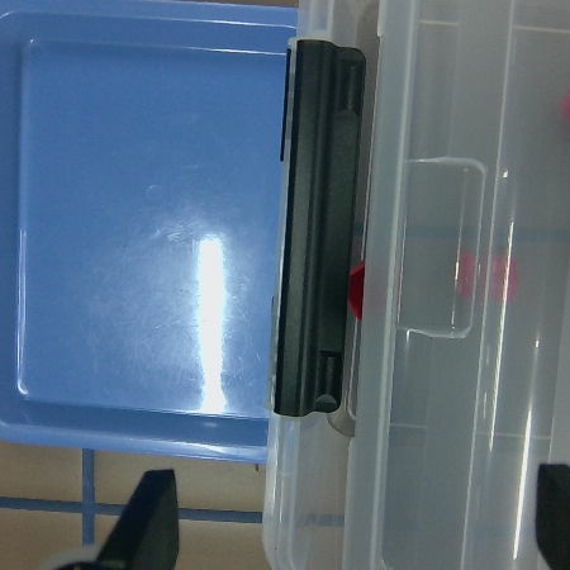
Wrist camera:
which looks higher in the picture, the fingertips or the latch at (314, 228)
The latch at (314, 228).
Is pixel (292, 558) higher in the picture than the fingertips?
No.
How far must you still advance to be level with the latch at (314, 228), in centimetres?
12.3 cm.
